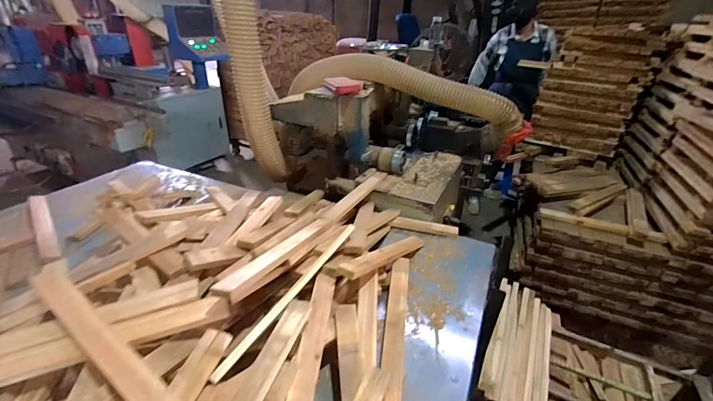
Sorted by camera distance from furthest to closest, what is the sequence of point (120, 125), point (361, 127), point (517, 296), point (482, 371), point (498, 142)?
1. point (120, 125)
2. point (498, 142)
3. point (361, 127)
4. point (517, 296)
5. point (482, 371)

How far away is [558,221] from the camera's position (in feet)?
5.61

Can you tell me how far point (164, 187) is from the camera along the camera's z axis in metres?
1.63

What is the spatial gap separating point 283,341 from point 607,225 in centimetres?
165.8

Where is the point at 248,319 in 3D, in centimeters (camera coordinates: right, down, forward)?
(-25.8, 28.2, 81.6)

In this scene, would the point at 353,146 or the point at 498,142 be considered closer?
the point at 353,146

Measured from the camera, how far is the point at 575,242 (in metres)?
1.68

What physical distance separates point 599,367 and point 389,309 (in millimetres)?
1071

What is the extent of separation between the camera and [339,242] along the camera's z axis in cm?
95.3

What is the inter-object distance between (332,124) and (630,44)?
6.718 feet

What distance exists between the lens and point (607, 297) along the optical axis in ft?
5.75

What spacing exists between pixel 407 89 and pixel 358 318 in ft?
4.54

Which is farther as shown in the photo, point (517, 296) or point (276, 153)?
point (276, 153)

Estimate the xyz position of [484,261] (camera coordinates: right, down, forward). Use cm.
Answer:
(45.8, 21.7, 122.5)

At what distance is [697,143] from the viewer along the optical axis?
5.233 ft

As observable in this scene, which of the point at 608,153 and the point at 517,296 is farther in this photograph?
the point at 608,153

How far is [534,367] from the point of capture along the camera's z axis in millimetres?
1037

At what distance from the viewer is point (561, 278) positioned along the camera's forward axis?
1792 mm

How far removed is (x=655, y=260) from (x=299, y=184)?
5.999 ft

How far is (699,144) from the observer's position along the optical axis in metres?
1.58

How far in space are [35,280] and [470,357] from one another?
996 millimetres

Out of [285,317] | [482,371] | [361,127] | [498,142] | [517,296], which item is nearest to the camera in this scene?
[285,317]

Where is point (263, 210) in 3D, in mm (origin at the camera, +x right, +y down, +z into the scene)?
(-298, 33, 1092)
